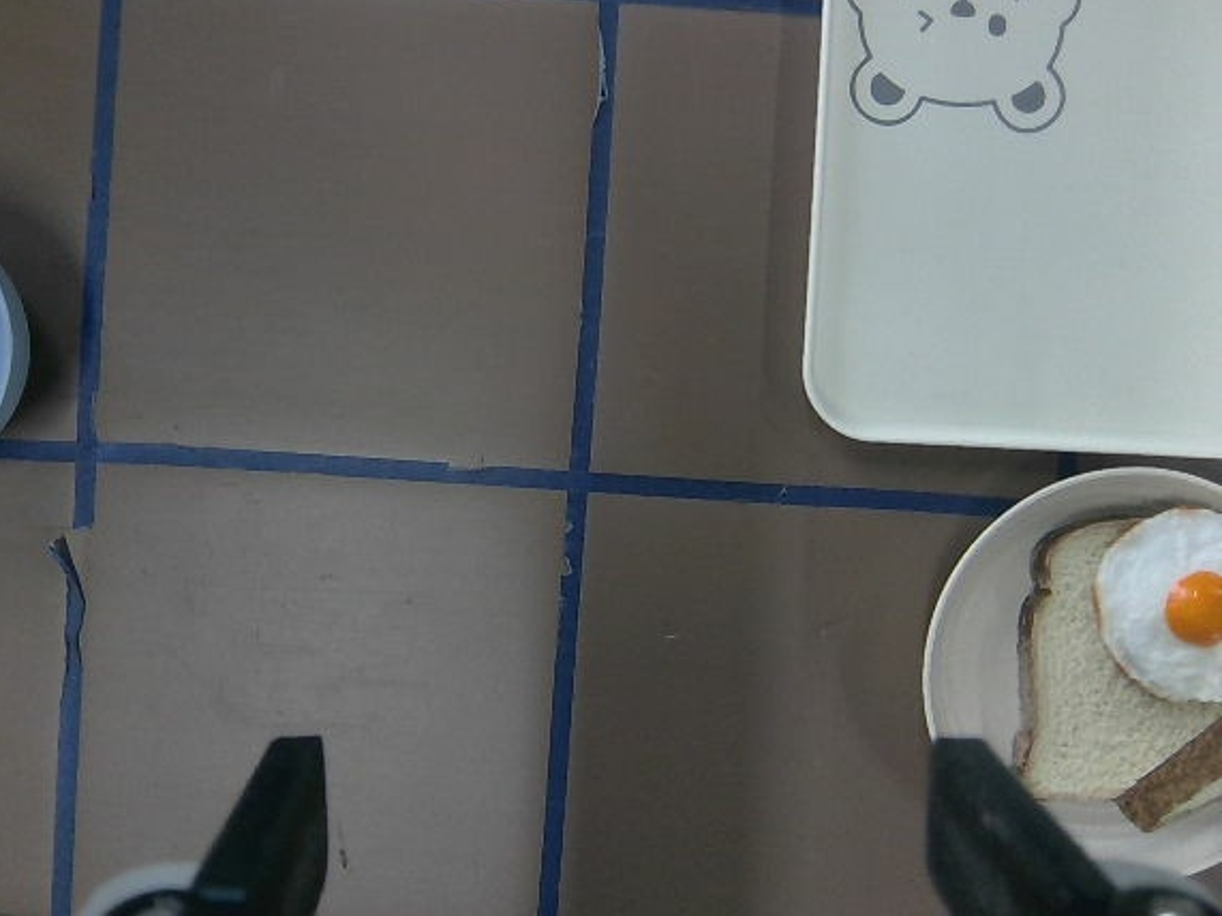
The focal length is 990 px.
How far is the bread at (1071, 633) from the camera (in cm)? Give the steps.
Real span: about 11.9 cm
Opposite edges: (1034, 554), (1139, 779)
Span in the image = sqrt((1139 - 1034)^2 + (779 - 554)^2) = 248 px
Depth = focal length * real span / span in the image = 990 * 11.9 / 248 = 47.5 cm
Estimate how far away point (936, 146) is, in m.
0.481
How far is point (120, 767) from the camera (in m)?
0.481
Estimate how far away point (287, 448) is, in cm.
48.0
